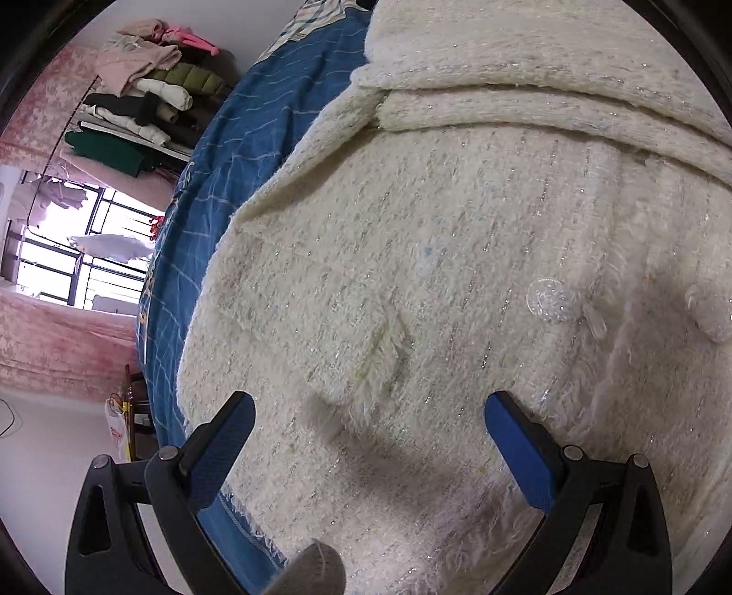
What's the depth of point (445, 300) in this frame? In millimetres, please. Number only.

101

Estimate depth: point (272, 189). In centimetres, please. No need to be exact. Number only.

18

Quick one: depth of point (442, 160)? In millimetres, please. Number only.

116

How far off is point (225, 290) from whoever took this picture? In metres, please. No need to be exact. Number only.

0.18

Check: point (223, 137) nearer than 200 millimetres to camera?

nope

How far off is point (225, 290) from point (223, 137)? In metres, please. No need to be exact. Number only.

0.43

